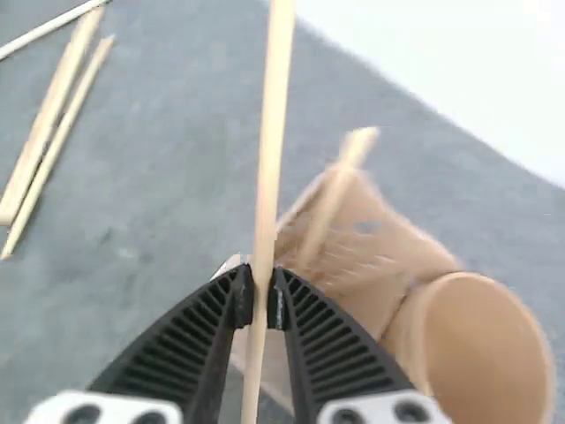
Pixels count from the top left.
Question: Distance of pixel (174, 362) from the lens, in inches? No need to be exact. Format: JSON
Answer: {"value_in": 4}

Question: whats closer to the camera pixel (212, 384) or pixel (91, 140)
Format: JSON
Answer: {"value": "pixel (212, 384)"}

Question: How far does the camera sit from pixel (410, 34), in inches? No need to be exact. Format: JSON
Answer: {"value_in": 17}

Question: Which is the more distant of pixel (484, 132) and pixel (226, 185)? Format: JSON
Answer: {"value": "pixel (484, 132)"}

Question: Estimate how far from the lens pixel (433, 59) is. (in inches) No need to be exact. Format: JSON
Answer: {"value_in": 17}

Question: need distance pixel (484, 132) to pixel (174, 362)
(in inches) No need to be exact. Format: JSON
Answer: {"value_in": 20}

